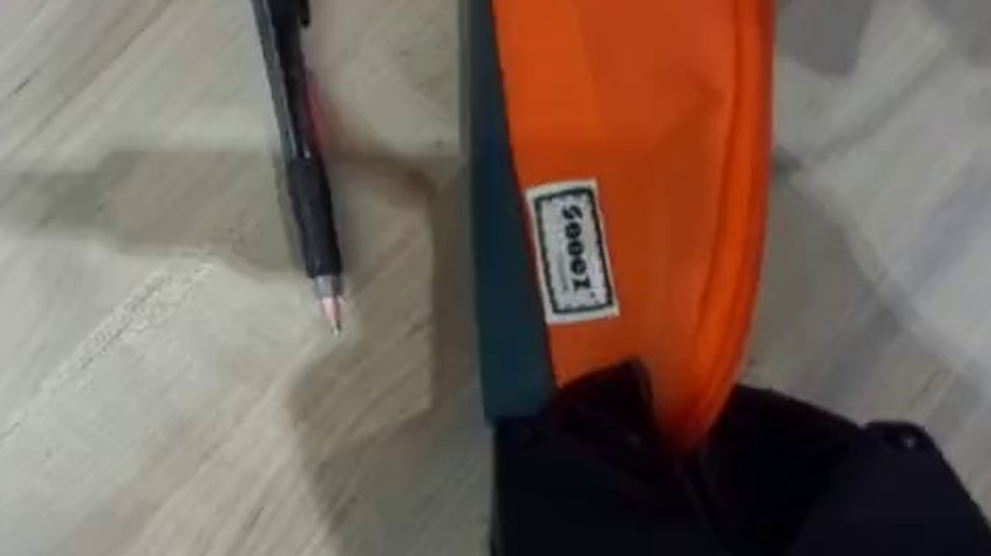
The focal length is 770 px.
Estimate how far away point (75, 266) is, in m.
0.215
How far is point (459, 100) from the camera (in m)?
0.241
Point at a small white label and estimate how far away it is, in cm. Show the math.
Pixel: (561, 202)
Edge pixels: (560, 184), (583, 318)
Size in the image = √((583 - 560)² + (318 - 184)²) = 136 px
Real size ≈ 3.4 cm
Depth = focal length · real size / size in the image = 770 · 3.4 / 136 = 19.2 cm
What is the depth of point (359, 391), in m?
0.237
